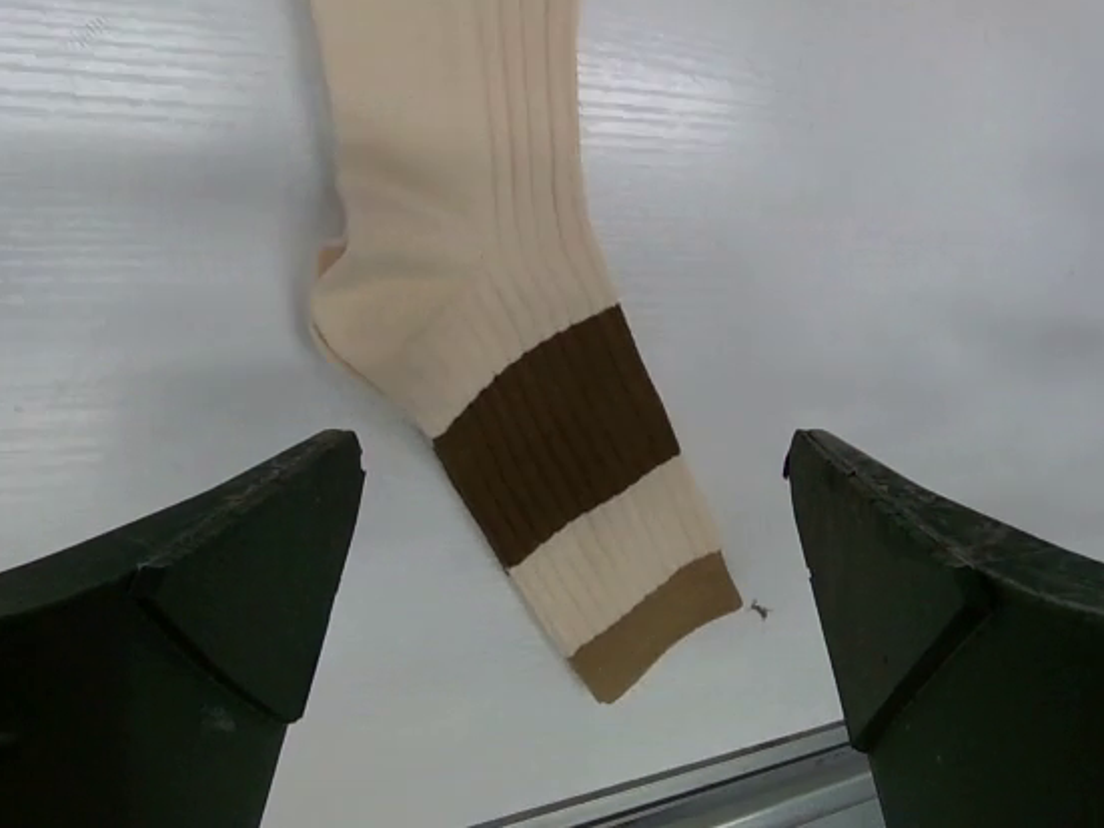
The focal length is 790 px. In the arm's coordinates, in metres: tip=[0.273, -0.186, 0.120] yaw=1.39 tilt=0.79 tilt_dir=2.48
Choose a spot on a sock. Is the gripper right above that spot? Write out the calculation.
Sock: pixel (463, 295)
Going straight down, the gripper lands at: (440, 345)
Gap right in the image ≈ 0.007 m
Gap up in the image ≈ 0.015 m
Image right, in the arm's axes = (cos(yaw), sin(yaw)) = (cos(1.39), sin(1.39)) = (0.180, 0.984)
Image up, in the arm's axes = (-sin(yaw), cos(yaw)) = (-0.984, 0.180)
Move = gap right × image right + gap up × image up = 0.007 × (0.180, 0.984) + 0.015 × (-0.984, 0.180) = (-0.013, 0.010) m
New position = tip + move = (0.273, -0.186) + (-0.013, 0.010) = (0.260, -0.176) m
Distance to move = √((-0.013)² + 0.010²) = 0.016 m
Lined up (within 0.02 m)? 0.016 < 0.02, so yes
